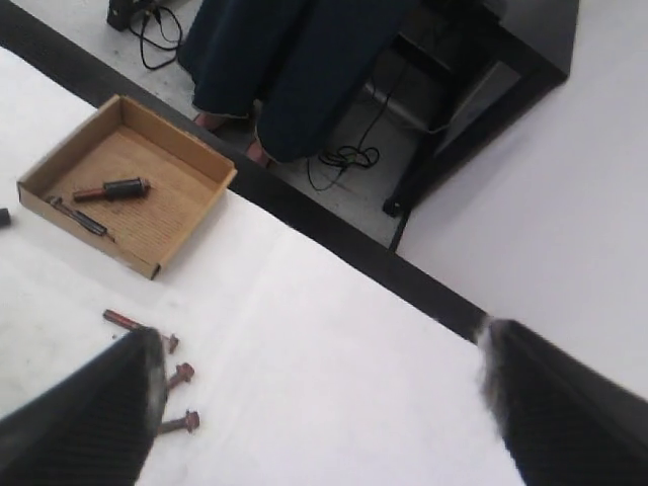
For the log: distance between the surface at <273, 310> and the surface at <519, 191>?
Answer:
0.694m
For the log: distance between the surface at <511, 204> and the surface at <295, 115>?
Answer:
0.572m
For the log: distance between the surface at <633, 14> and the surface at <439, 63>?
Answer:
1.187m
what depth is the surface at <413, 107> at
Answer:
2.048m
